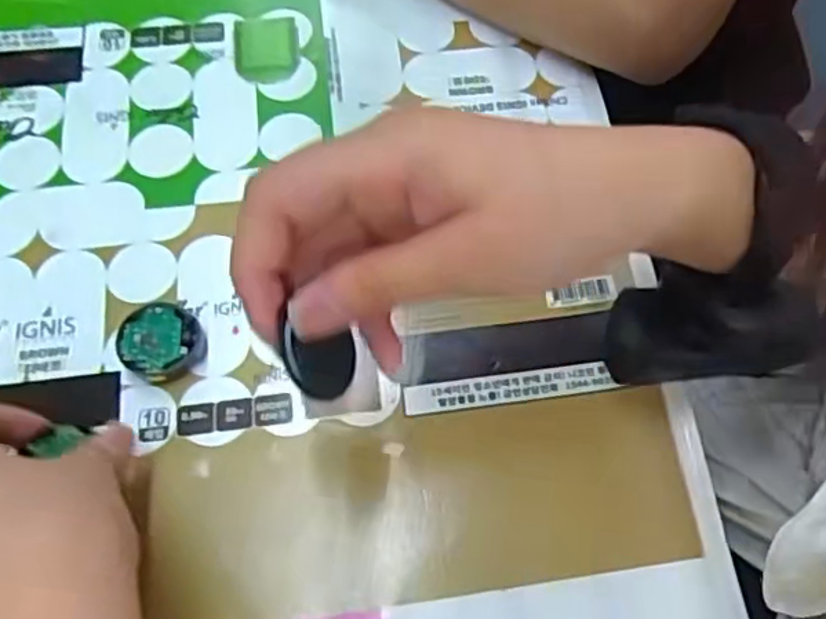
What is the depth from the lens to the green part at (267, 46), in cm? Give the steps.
Edge pixels: (267, 18), (267, 83)
Real size across the line of sight ≈ 3.1 cm
Size in the image = 83 - 18 = 65 px
Focal length ≈ 790 px
Depth = focal length * real size / size in the image = 790 * 3.1 / 65 = 37.7 cm
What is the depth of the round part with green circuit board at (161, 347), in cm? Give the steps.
Edge pixels: (115, 342), (207, 342)
Real size across the line of sight ≈ 3.6 cm
Size in the image = 207 - 115 = 92 px
Depth = focal length * real size / size in the image = 790 * 3.6 / 92 = 30.9 cm
